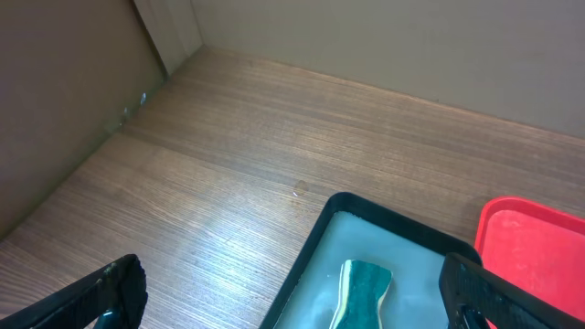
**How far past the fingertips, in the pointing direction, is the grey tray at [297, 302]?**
Approximately 173mm

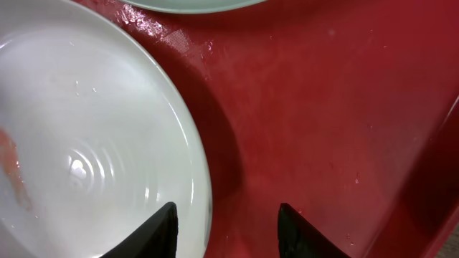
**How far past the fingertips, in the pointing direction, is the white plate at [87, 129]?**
Approximately 42mm

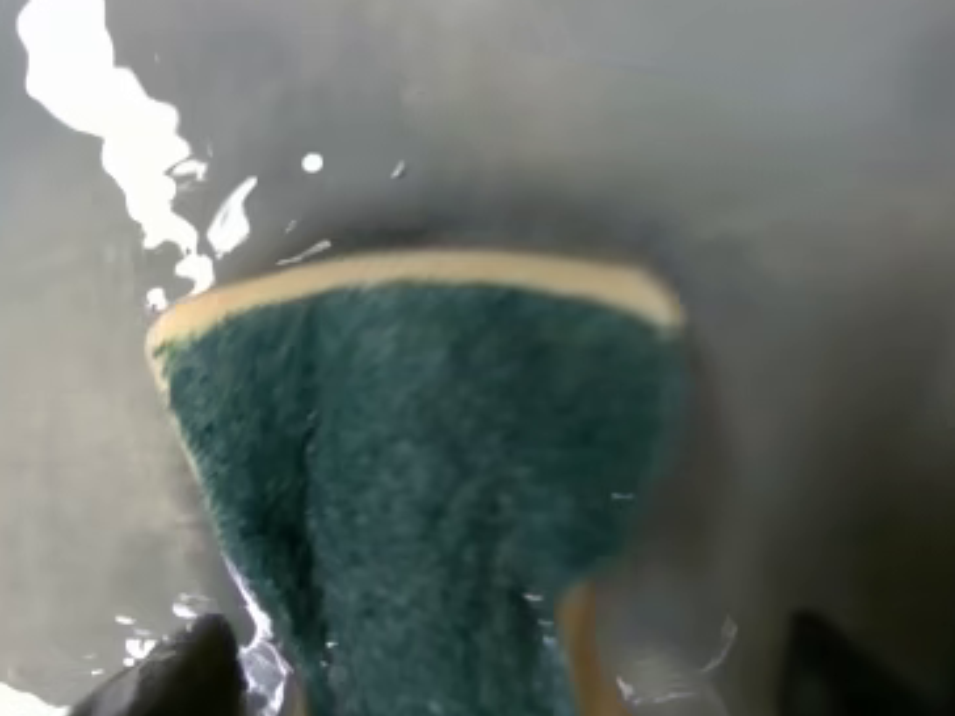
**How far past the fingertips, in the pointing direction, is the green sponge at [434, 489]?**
Approximately 5mm

